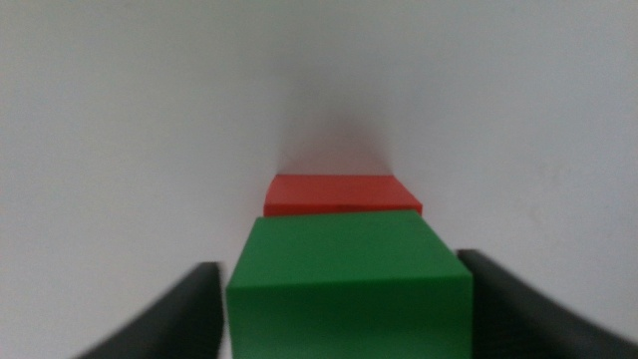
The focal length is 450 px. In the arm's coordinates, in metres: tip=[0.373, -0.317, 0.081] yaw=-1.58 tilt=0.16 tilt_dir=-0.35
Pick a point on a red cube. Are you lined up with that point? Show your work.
Red cube: at (342, 194)
Going straight down, the gripper lands at: (333, 297)
Gap right in the picture ≈ 0.007 m
Gap up in the picture ≈ 0.016 m
Picture right, in the arm's axes = (cos(yaw), sin(yaw)) = (cos(-1.58), sin(-1.58)) = (-0.009, -1.000)
Picture up, in the arm's axes = (-sin(yaw), cos(yaw)) = (1.000, -0.009)
Move = gap right × picture right + gap up × picture up = 0.007 × (-0.009, -1.000) + 0.016 × (1.000, -0.009) = (0.016, -0.007) m
Goal = tip + move = (0.373, -0.317) + (0.016, -0.007) = (0.389, -0.324) m
Distance to move = √(0.016² + (-0.007)²) = 0.017 m
Lined up (within 0.02 m)? 0.017 < 0.02, so yes
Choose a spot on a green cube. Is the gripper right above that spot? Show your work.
Green cube: at (348, 284)
Going straight down, the gripper lands at: (333, 297)
Gap right in the picture ≈ 0.002 m
Gap up in the picture ≈ 0.012 m
Picture right, in the arm's axes = (cos(yaw), sin(yaw)) = (cos(-1.58), sin(-1.58)) = (-0.009, -1.000)
Picture up, in the arm's axes = (-sin(yaw), cos(yaw)) = (1.000, -0.009)
Move = gap right × picture right + gap up × picture up = 0.002 × (-0.009, -1.000) + 0.012 × (1.000, -0.009) = (0.012, -0.002) m
Goal = tip + move = (0.373, -0.317) + (0.012, -0.002) = (0.385, -0.319) m
Distance to move = √(0.012² + (-0.002)²) = 0.012 m
Lined up (within 0.02 m)? 0.012 < 0.02, so yes
